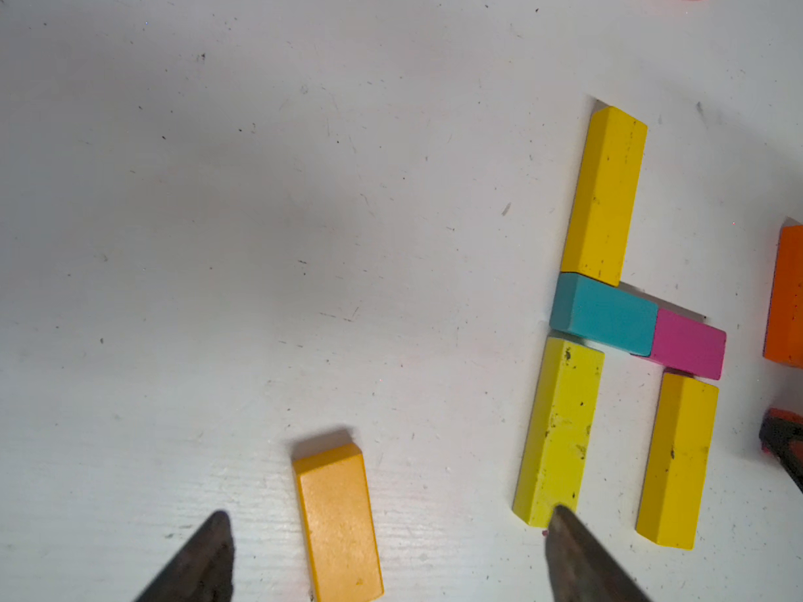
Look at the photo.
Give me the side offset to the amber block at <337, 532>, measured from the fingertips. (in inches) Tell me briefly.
0.8 inches to the left, approximately.
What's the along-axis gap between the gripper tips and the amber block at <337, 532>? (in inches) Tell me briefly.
Roughly 2.2 inches ahead of the tips.
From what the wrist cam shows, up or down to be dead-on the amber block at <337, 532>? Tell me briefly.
Nudge it down.
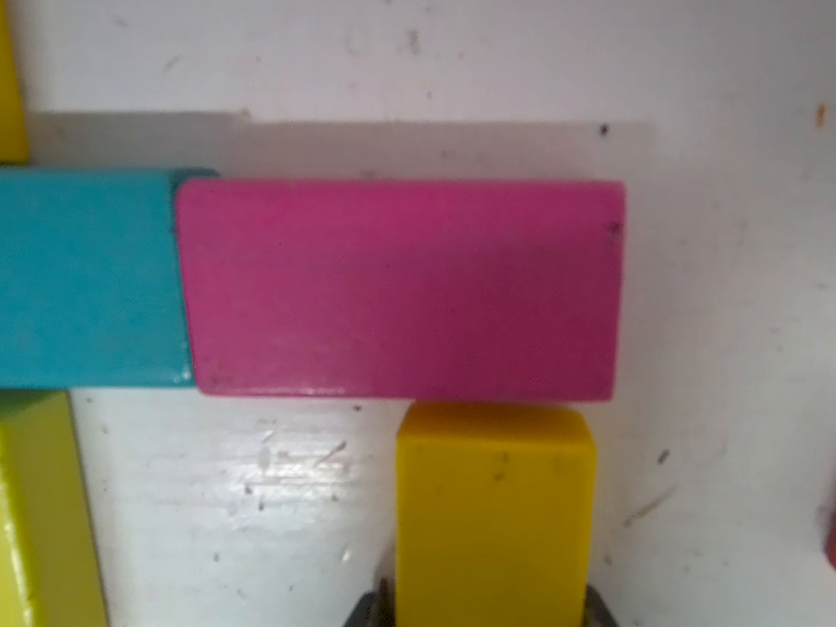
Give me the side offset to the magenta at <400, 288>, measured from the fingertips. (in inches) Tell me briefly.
0.4 inches to the left, approximately.
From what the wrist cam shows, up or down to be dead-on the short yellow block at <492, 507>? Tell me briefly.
Nudge it up.
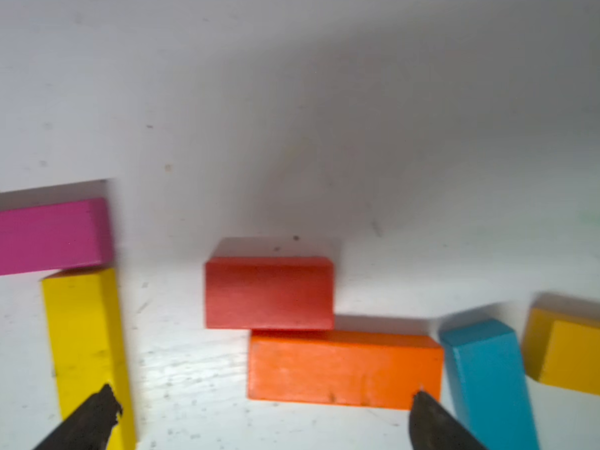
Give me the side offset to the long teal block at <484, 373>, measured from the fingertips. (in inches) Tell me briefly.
4.2 inches to the right, approximately.
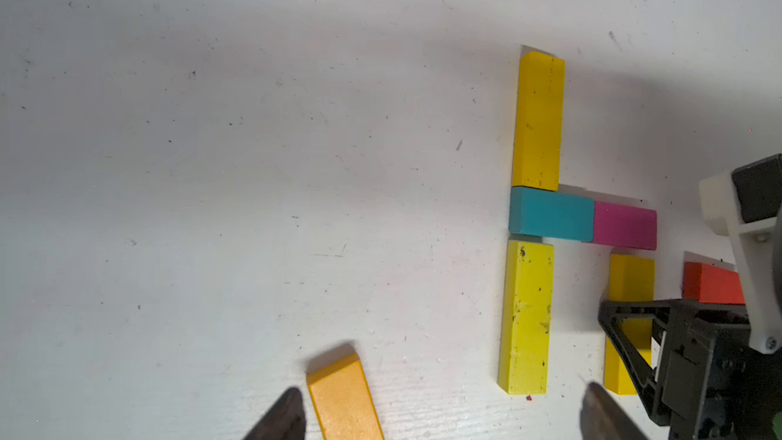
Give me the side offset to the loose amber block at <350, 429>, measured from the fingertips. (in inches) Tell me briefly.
1.9 inches to the left, approximately.
